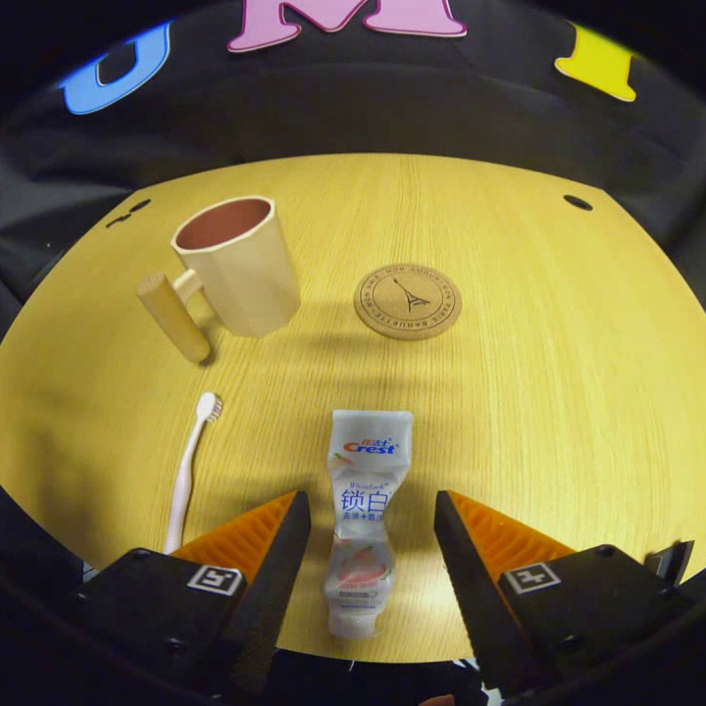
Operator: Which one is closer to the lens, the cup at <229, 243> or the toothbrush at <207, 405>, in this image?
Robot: It's the cup.
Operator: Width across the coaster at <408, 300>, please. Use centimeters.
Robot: It measures about 8.8cm.
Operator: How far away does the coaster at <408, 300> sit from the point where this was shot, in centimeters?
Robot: Maybe 25.3cm.
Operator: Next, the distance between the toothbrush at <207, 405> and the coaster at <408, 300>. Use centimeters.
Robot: roughly 18.1cm
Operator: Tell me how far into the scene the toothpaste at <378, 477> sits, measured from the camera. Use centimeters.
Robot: Around 15.0cm.
